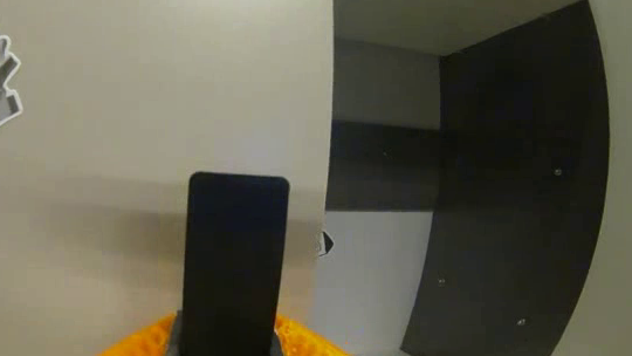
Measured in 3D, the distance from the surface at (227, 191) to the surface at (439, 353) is 45.2cm.
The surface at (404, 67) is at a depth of 46.5cm.
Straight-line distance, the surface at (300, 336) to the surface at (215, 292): 3.5cm.
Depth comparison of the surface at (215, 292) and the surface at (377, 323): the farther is the surface at (377, 323).
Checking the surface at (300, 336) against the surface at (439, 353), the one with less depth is the surface at (300, 336).
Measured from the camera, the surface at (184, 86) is 13.1cm away.
